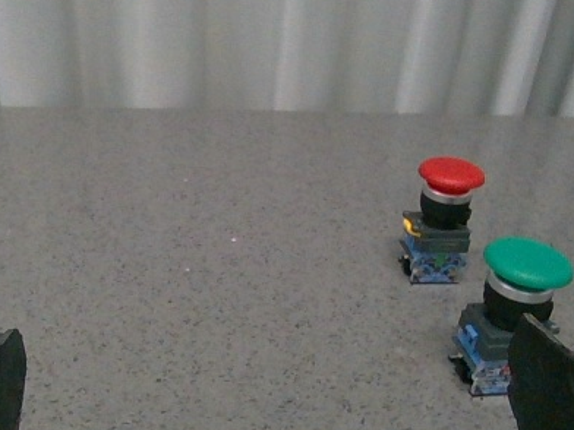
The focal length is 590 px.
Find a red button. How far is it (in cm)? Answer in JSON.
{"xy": [453, 176], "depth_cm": 34.7}
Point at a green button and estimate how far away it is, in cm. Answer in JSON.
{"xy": [523, 262], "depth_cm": 26.9}
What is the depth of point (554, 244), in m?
0.428
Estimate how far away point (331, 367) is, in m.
0.314
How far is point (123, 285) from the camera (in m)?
0.378
